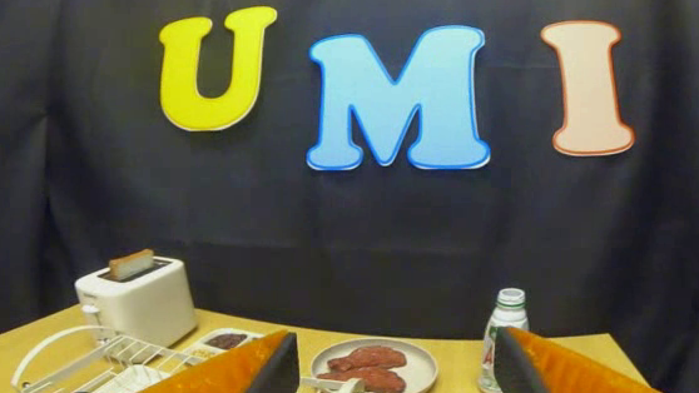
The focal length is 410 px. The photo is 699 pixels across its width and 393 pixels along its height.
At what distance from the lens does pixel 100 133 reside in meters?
0.922

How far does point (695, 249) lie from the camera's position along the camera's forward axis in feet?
2.006

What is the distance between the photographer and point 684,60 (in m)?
0.566

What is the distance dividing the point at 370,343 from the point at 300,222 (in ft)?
1.000

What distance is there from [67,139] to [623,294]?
4.584 feet

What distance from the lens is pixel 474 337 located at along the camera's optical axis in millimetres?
744

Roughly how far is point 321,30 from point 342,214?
42.7 centimetres

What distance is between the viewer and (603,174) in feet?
2.125

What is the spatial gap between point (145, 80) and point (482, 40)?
777 mm

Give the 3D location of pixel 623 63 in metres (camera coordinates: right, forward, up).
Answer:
(0.511, 0.612, 0.288)

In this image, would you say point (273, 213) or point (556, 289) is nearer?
point (556, 289)

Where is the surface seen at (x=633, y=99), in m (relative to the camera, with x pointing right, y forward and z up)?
(0.525, 0.614, 0.205)

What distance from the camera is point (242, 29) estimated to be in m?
0.813

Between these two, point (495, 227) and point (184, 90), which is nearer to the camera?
point (495, 227)

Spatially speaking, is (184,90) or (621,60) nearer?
(621,60)

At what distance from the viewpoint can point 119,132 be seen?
91.2 cm

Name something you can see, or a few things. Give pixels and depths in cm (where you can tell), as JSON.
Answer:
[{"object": "white wire rack", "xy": [84, 361]}, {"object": "small bottle", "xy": [509, 318], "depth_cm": 48.8}, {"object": "white toaster", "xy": [135, 301], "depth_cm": 61.0}]

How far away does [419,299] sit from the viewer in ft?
2.528
